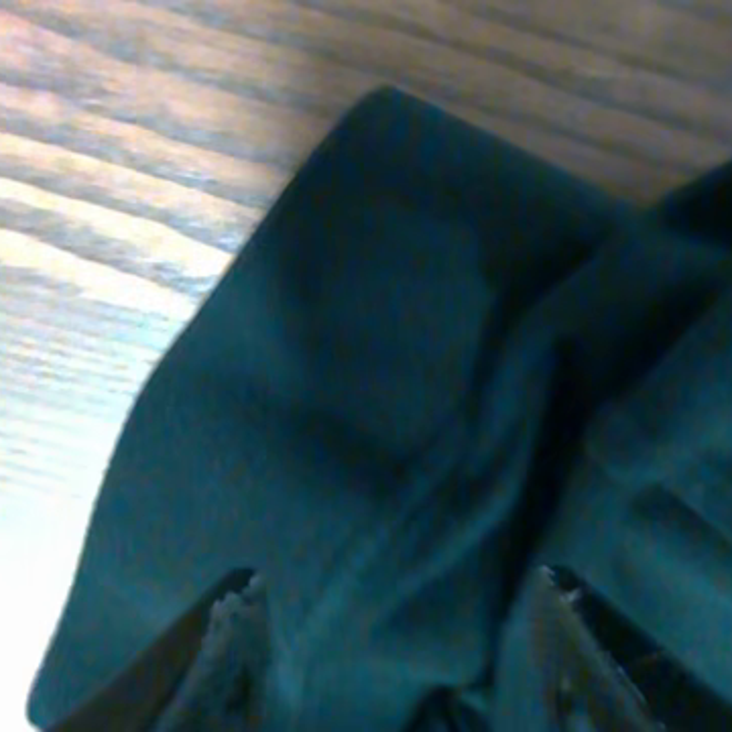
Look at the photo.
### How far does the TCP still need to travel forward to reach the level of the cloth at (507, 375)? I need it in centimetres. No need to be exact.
In the gripper's forward direction, the gap from the tips to the cloth at (507, 375) measures 6cm.

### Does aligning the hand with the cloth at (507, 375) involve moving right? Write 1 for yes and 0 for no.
1

